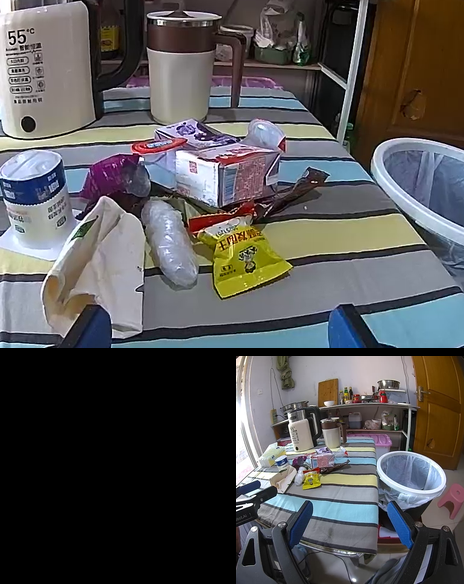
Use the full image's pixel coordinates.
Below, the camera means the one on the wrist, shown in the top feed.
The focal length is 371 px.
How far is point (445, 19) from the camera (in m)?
1.059
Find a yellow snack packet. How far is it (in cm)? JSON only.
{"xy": [244, 258], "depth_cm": 23.8}
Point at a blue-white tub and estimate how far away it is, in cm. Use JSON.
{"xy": [34, 200], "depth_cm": 23.0}
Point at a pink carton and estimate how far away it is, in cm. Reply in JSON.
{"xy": [226, 174], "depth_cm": 26.3}
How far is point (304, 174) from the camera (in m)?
0.335
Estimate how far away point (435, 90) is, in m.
1.224
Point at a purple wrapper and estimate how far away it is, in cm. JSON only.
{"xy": [112, 178], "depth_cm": 26.7}
